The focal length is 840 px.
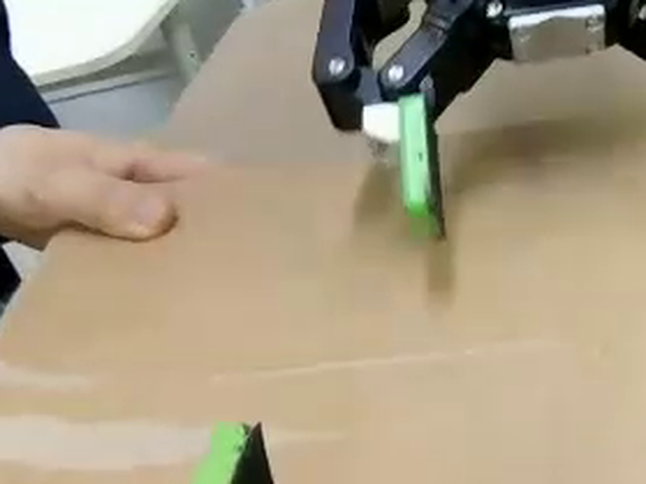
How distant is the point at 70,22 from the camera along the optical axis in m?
0.952

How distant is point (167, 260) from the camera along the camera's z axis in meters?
0.298

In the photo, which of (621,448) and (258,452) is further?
(621,448)

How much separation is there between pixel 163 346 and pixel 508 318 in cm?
10.6

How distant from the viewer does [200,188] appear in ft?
1.092

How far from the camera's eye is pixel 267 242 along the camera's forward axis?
0.289 meters

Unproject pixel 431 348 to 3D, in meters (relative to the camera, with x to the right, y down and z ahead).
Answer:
(0.029, 0.029, 0.225)

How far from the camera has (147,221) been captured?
1.024 ft

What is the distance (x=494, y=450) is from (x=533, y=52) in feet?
0.417

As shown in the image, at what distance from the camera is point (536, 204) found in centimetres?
26.1

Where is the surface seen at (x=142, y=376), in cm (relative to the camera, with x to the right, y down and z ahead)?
(-5.5, 4.1, 25.1)

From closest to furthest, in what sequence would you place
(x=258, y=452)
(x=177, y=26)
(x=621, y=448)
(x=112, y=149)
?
(x=258, y=452) → (x=621, y=448) → (x=112, y=149) → (x=177, y=26)

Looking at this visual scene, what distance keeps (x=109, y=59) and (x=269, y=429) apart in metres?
0.686

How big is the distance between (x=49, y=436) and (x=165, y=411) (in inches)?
1.51

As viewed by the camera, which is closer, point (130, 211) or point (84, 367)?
point (84, 367)

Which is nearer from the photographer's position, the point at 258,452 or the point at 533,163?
the point at 258,452

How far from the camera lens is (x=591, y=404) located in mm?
193

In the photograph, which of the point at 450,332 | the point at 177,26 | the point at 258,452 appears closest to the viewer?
the point at 258,452

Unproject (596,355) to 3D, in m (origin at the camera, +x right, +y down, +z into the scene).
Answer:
(0.069, 0.030, 0.205)

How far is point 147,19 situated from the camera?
878 mm

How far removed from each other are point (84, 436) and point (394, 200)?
12.8 cm

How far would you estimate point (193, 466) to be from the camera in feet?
0.706

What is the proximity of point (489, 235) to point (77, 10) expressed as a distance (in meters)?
0.866
